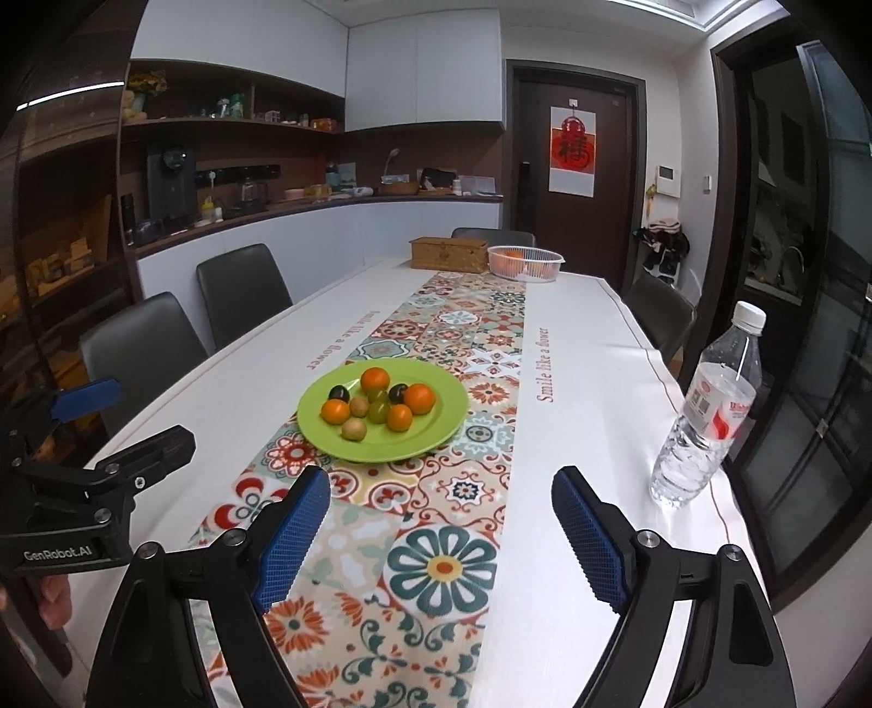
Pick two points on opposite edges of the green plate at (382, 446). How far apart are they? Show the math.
Physical size ≈ 21.6 cm
Edge pixels: (298, 420), (467, 399)
Size in pixels = √((467 − 298)² + (420 − 399)²) = 170 px
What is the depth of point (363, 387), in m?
0.448
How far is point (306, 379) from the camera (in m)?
0.504
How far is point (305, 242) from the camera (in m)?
1.493
